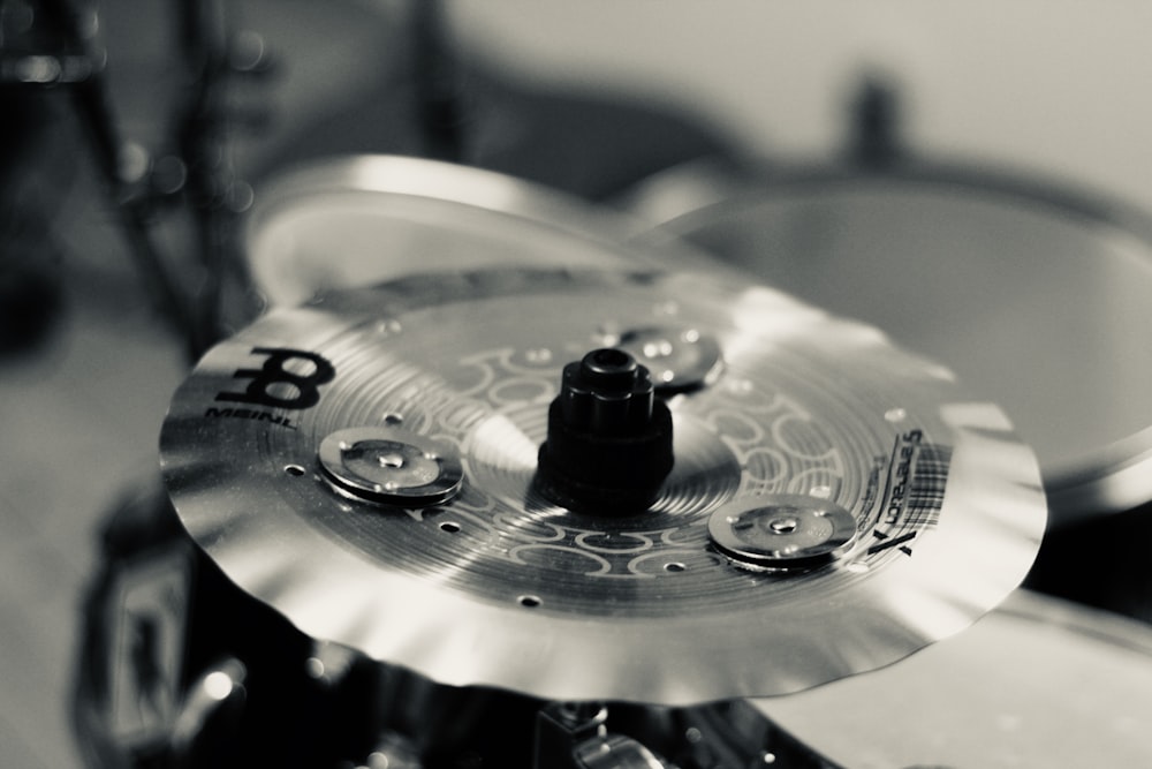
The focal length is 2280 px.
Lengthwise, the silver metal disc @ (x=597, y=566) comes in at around 31.2 cm.
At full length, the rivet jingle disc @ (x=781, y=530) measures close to 5.0 cm.
